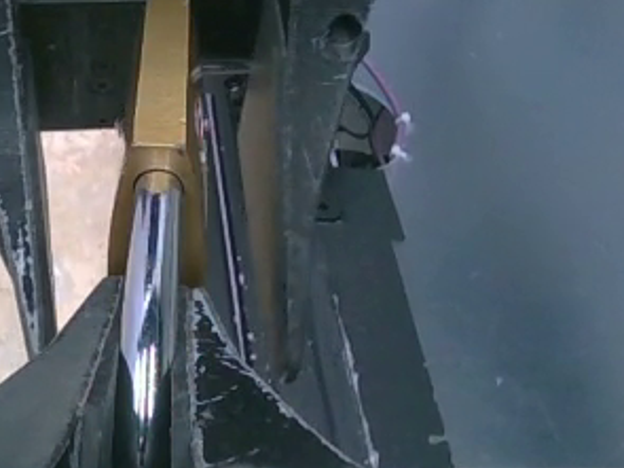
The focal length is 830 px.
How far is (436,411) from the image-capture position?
1.700 feet

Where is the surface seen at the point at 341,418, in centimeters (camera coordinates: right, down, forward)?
(1.5, 10.6, 49.8)

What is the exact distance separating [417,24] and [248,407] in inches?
27.88

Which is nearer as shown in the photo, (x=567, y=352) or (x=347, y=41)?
(x=347, y=41)

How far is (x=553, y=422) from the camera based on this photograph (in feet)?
1.764

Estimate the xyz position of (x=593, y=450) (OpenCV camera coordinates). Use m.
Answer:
(0.167, 0.129, 0.535)

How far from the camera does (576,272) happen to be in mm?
622

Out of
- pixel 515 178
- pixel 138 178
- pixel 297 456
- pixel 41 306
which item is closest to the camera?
pixel 297 456

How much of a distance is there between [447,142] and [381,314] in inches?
7.23

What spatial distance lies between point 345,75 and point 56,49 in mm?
72

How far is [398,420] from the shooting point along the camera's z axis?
0.506m

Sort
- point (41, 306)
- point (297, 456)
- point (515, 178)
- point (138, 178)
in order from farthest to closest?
point (515, 178) > point (41, 306) > point (138, 178) > point (297, 456)

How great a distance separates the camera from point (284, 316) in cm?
18.8

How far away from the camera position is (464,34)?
76.8 cm

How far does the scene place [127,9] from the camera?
0.186 metres

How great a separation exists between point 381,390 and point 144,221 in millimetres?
408

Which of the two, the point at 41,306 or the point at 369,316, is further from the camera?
the point at 369,316

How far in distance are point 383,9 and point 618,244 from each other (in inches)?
11.32

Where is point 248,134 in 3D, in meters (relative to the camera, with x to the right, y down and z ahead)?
(-0.016, -0.025, 0.202)

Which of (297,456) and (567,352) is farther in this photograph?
(567,352)

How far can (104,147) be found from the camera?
579 millimetres

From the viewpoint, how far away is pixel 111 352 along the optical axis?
0.344ft

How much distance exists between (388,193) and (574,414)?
0.190 m
